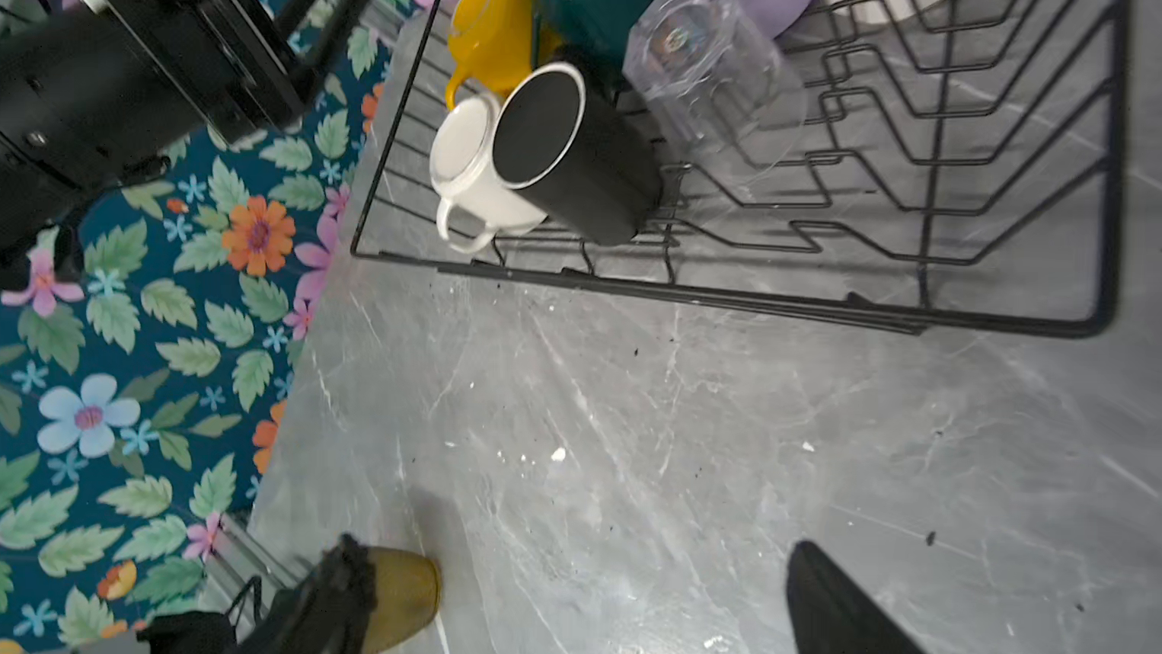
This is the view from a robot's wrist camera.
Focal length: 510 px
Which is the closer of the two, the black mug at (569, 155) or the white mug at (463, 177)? I'd say the black mug.
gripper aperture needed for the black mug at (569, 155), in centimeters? I'd say 7.5 centimeters.
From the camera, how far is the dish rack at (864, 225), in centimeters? I'd say 29.7 centimeters.
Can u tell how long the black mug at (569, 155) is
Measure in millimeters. I'd say 121 millimeters.
